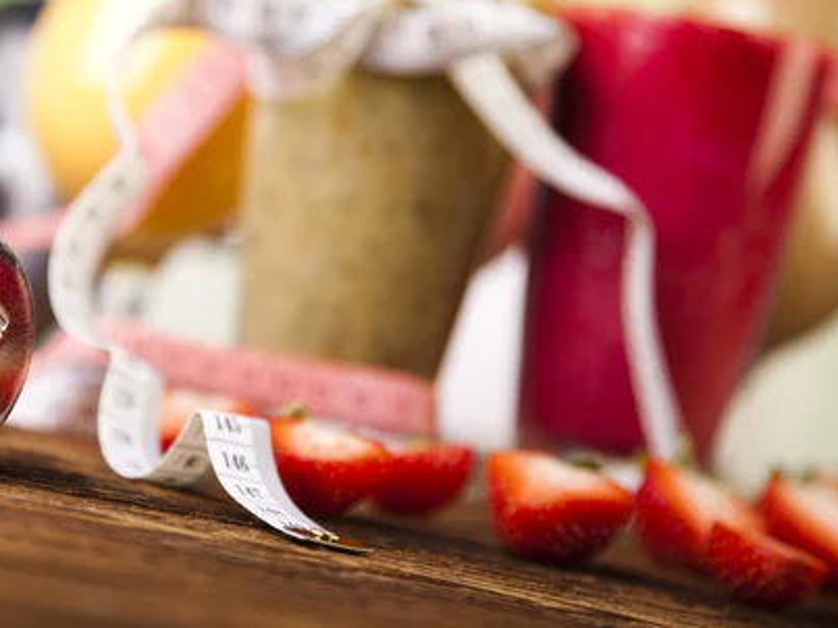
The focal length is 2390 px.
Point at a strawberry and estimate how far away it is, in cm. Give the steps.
Location: (554, 506)
Opposite edges: (487, 485), (622, 527)
Span in pixels = sqrt((622 - 487)**2 + (527 - 485)**2) = 141 px
Physical span ~ 3.4 cm
Distance from the camera = focal length * physical span / span in pixels = 2390 * 3.4 / 141 = 57.6 cm
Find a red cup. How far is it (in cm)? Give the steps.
Location: (695, 200)
Opposite edges: (595, 446), (724, 30)
Span in pixels = sqrt((724 - 595)**2 + (446 - 30)**2) = 436 px
Physical span ~ 14.3 cm
Distance from the camera = focal length * physical span / span in pixels = 2390 * 14.3 / 436 = 78.4 cm
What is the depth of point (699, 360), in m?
0.79
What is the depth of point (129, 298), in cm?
108.5
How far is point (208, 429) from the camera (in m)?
0.55
